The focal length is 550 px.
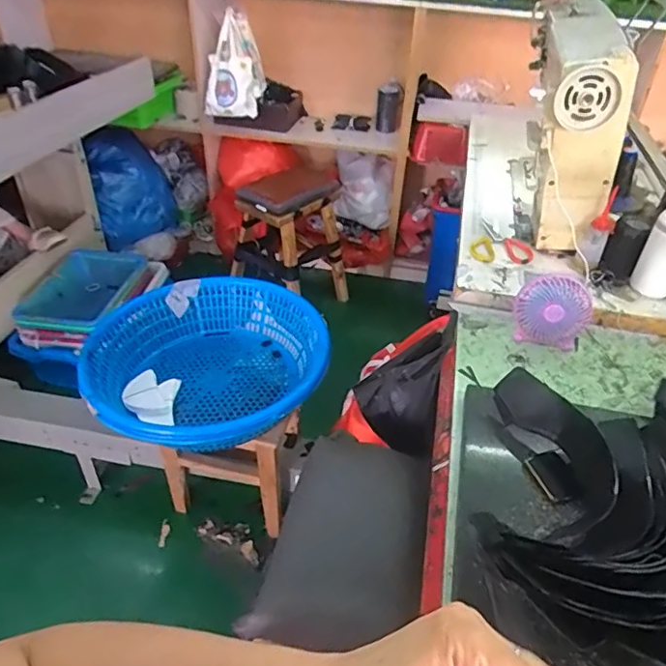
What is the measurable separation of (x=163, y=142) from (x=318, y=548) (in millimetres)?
2118

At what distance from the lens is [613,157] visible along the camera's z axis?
1053 mm

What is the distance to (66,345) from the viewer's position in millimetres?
1776

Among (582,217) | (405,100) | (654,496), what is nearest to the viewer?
(654,496)

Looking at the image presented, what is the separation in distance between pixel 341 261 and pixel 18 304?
1177mm

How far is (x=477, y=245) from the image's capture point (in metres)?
1.222

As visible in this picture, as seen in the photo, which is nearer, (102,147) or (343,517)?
(343,517)

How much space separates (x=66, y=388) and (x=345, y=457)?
1.273m

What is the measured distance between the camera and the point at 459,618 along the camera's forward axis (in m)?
0.244

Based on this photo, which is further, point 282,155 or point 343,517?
point 282,155

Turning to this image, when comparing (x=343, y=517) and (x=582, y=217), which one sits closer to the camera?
(x=343, y=517)

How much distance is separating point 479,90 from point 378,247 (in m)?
0.753

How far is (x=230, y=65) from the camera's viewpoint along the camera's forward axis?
199.5 centimetres

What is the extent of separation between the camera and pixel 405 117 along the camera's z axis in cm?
220.2

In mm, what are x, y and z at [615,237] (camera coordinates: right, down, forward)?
(588, -199, 1122)

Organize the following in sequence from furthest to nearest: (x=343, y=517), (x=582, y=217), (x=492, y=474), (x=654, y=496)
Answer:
(x=582, y=217) > (x=343, y=517) > (x=492, y=474) > (x=654, y=496)

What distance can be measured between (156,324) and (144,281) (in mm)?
675

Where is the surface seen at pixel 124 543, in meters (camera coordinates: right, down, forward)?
(-0.564, 0.570, 1.486)

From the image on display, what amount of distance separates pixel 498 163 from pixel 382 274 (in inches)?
36.66

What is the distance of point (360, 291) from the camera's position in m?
2.400

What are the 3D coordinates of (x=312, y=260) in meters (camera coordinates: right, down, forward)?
(-0.086, -0.309, 2.333)

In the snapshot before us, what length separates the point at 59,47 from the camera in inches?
89.51

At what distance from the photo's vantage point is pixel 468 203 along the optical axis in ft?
4.551
